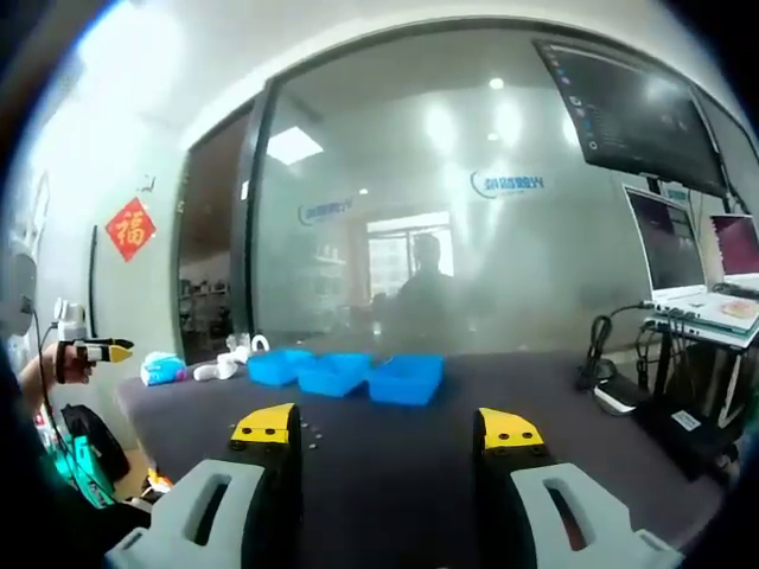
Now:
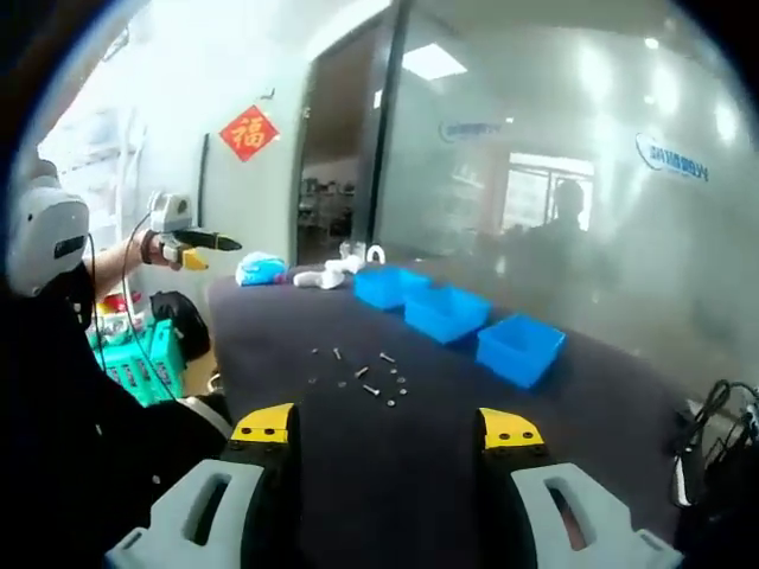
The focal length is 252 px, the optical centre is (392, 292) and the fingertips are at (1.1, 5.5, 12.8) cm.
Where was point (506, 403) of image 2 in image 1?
[410, 420]
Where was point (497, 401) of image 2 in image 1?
[401, 421]
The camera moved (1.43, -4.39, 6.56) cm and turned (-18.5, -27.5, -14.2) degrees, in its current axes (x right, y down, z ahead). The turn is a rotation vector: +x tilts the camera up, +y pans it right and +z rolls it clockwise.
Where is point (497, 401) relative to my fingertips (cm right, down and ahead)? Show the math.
Match in image 1: (401, 421)
Lens distortion: significant, but it mostly cancels in the depth
Corrected for the turn = (401, 421) rotated by (18.5, 27.5, 14.2) degrees = (502, 351)
Disparity in y = 351 - 401 = -50 px
Pixels from centre = 351 - 292 = 59 px
Depth = (focal length * move down - pixels from centre * move ahead) / disparity = (252 * (-4.39) - 59 * 6.56) / (-50) = (-1106.28 - 387.04) / (-50) = -1493.32 / (-50) = 29.9 cm
Right of the camera: about 14.3 cm
Down from the camera: about 14.8 cm
Offset = (right, down, depth) - fingertips = (14.3, 14.8, 29.9) - (1.1, 5.5, 12.8) = (13.2, 9.3, 17.1) cm
Between the fingers? no
